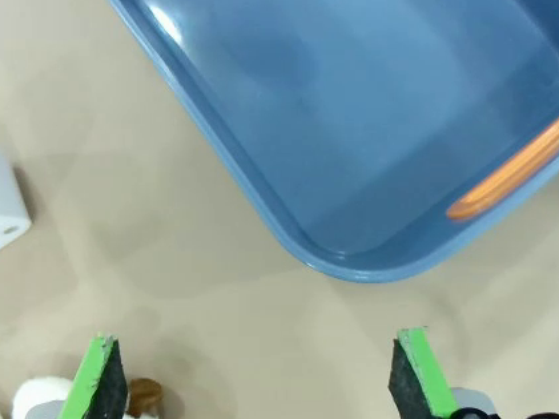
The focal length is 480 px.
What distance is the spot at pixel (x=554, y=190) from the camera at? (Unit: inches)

~9.5 inches

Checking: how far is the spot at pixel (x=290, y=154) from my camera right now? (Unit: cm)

~24.7 centimetres

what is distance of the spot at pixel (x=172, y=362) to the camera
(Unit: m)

~0.245 metres

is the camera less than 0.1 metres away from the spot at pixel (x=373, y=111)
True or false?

False

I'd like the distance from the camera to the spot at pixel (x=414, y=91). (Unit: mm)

~248 millimetres

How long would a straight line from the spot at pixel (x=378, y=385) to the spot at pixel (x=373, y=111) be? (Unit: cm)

~14.4 centimetres

